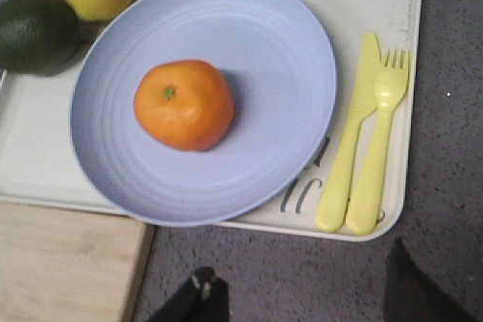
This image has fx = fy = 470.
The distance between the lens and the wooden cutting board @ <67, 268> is fifteen inches.
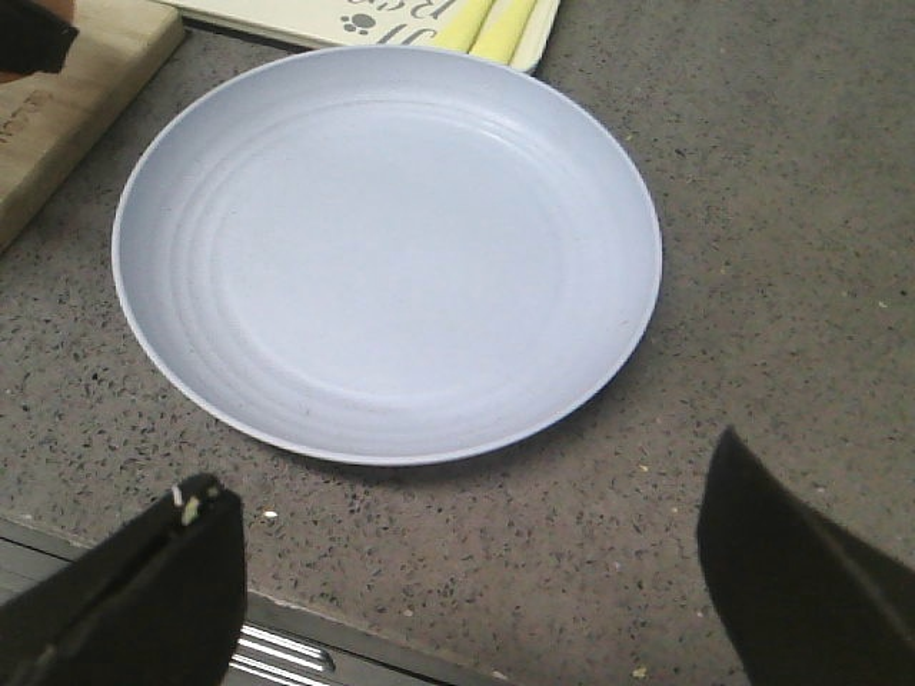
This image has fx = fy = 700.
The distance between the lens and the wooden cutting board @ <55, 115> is thirteen inches.
